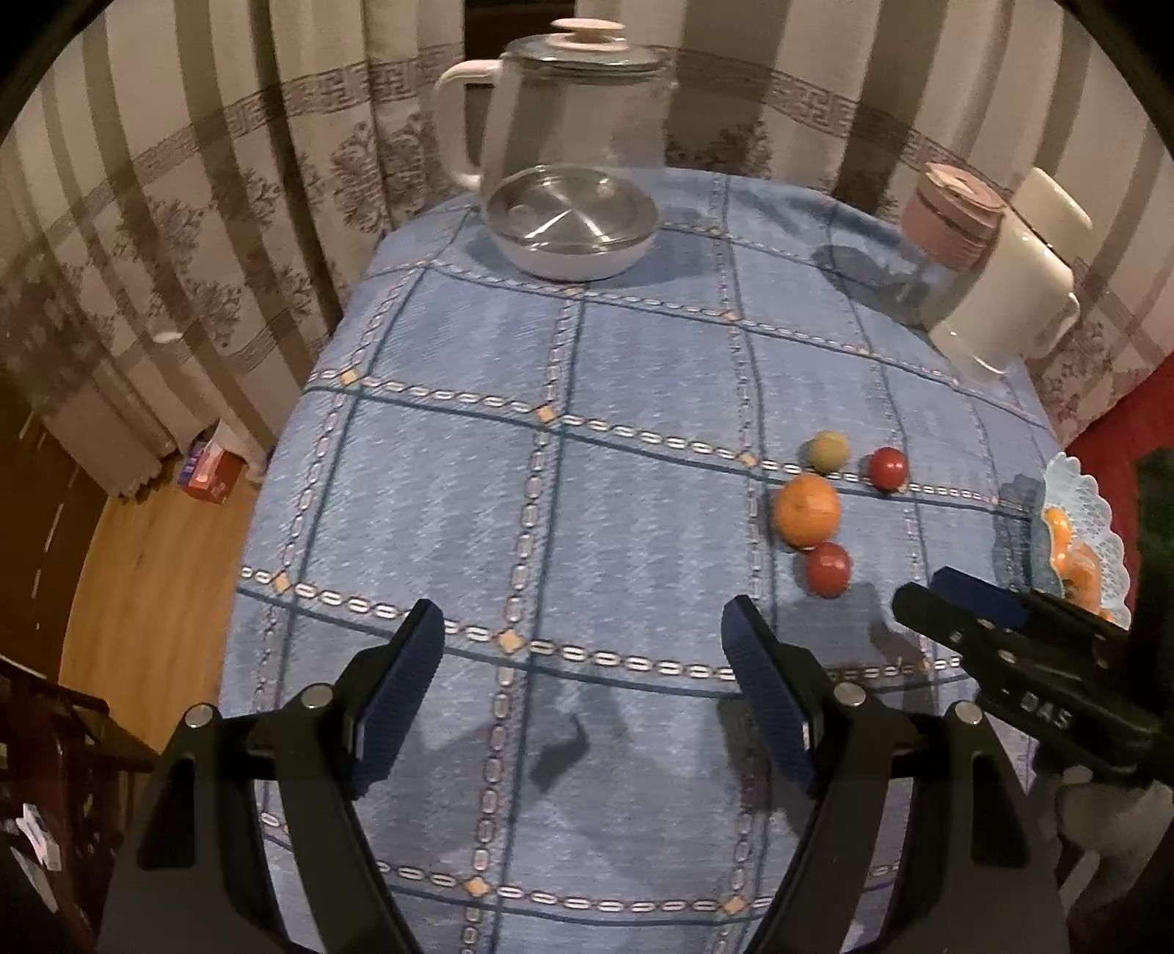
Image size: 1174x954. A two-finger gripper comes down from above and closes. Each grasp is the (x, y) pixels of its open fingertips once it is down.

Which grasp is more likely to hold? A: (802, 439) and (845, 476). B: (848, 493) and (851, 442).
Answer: A

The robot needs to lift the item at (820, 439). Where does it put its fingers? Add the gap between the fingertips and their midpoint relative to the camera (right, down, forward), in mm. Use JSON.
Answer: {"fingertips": [[790, 451], [857, 461]], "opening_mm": 55, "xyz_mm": [159, -18, 266]}

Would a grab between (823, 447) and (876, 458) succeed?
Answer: No

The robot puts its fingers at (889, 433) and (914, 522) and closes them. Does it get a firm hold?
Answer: No

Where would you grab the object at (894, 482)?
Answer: [[862, 443], [905, 503]]

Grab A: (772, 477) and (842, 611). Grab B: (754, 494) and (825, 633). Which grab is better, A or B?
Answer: A

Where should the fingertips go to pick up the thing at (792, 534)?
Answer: [[751, 537], [848, 522]]

